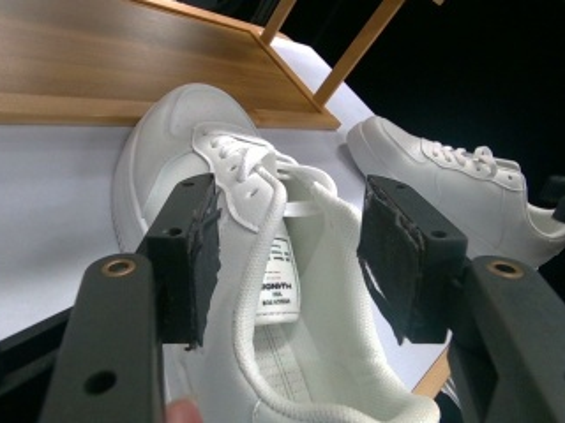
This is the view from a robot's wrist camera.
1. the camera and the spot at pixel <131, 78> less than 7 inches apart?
No.
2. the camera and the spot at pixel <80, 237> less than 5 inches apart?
No.
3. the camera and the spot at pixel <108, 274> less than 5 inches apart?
Yes.
